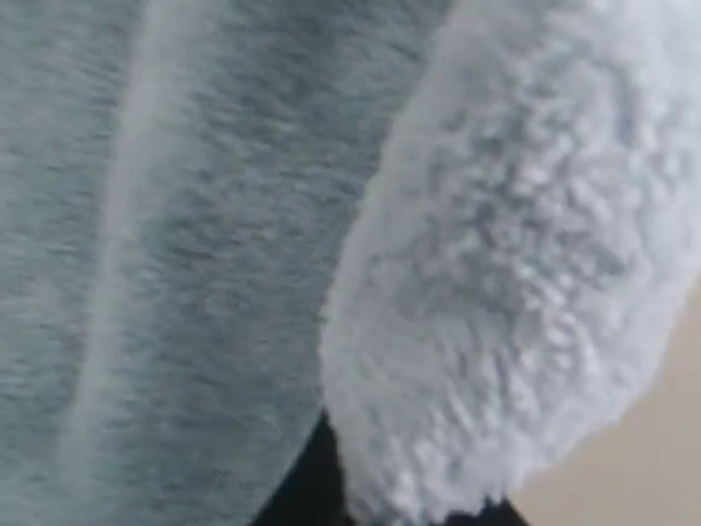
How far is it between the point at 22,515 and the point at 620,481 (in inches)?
4.70

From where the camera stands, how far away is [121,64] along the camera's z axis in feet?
0.502

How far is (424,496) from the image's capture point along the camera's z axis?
0.087 meters

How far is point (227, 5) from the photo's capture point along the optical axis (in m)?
0.144

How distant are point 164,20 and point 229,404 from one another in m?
0.074

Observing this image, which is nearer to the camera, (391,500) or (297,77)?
(391,500)

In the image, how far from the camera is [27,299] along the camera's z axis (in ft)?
0.547

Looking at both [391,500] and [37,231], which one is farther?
[37,231]

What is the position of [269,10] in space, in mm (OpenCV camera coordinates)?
(-14, -44, 143)

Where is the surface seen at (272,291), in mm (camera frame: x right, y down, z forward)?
(-15, 5, 156)

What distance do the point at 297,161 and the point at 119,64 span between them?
3.8 cm

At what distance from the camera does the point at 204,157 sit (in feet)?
0.496

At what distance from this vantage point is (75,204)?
161 millimetres

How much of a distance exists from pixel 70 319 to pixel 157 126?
0.044 metres

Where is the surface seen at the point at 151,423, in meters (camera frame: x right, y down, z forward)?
(-0.039, 0.032, 0.167)

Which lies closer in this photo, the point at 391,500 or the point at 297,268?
the point at 391,500

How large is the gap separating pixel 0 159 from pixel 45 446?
5.8 centimetres

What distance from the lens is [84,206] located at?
0.161m

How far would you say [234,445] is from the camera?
0.544ft

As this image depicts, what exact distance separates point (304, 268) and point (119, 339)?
0.041 meters

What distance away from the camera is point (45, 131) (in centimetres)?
15.8
